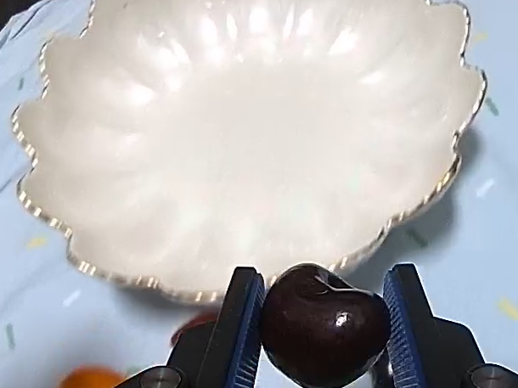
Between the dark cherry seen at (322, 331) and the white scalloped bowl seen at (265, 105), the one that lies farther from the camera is the white scalloped bowl.
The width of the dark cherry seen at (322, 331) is 0.028 metres.
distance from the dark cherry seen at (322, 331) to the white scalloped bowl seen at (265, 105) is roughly 0.270 metres
